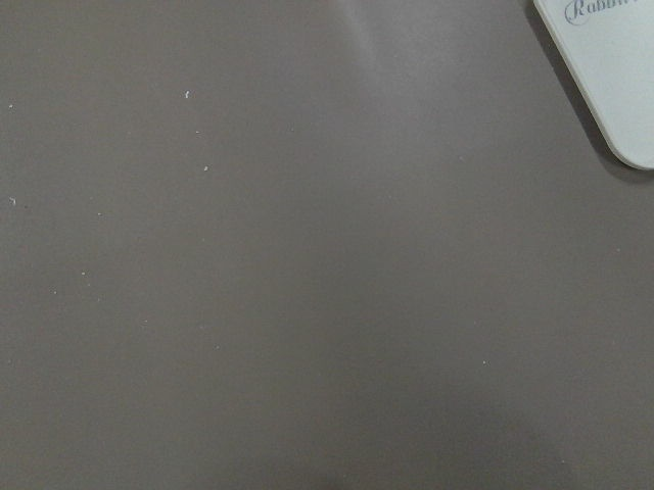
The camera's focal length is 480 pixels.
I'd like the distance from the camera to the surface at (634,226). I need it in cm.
It's roughly 41.1 centimeters from the lens.
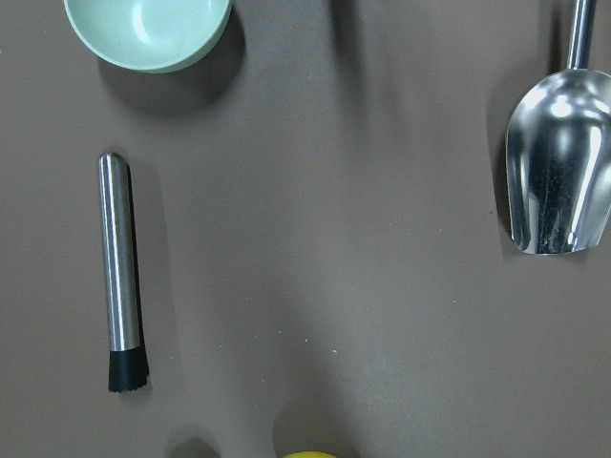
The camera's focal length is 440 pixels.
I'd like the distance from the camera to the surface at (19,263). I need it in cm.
It's roughly 40.8 centimeters from the lens.
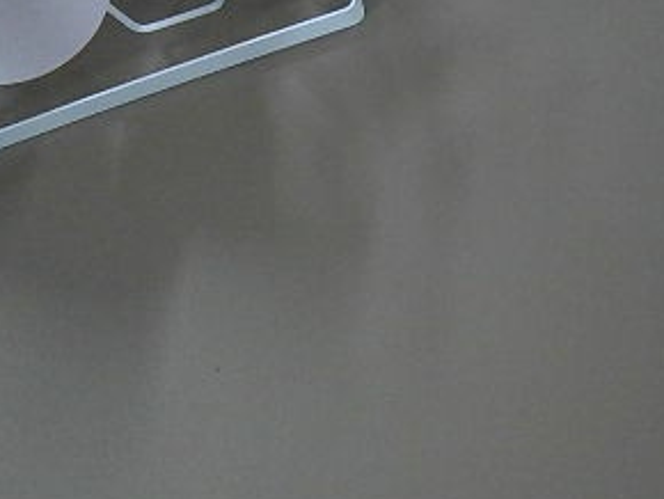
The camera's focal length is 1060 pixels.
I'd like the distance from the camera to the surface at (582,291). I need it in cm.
It's roughly 41.4 centimeters from the lens.
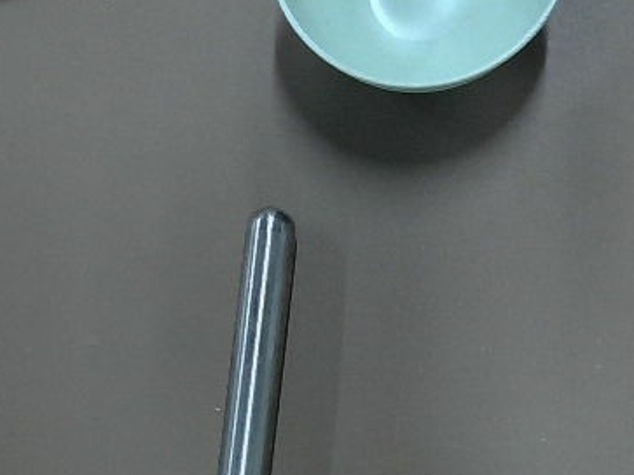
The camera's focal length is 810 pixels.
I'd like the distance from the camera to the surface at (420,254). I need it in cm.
It's roughly 39.8 centimeters from the lens.
